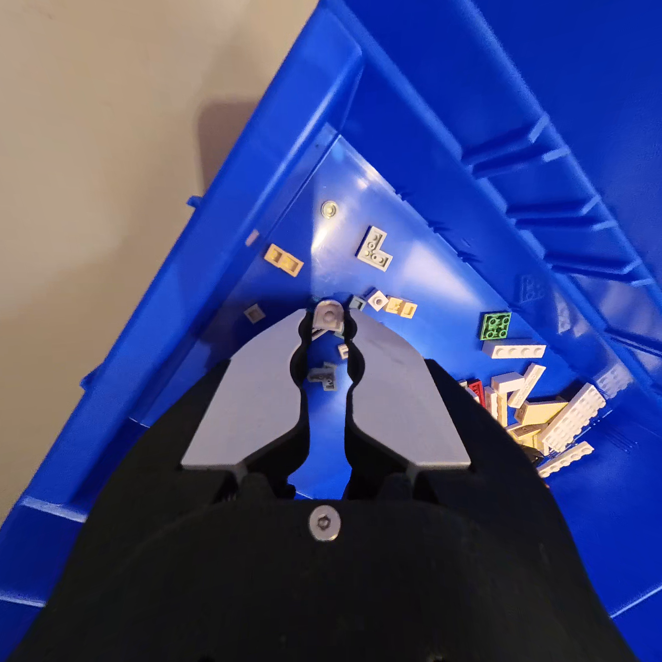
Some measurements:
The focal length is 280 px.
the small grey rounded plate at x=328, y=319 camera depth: 13.8cm
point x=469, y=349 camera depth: 16.7cm
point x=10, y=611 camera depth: 9.2cm
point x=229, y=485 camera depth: 6.2cm
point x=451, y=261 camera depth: 14.4cm
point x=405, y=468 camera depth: 6.3cm
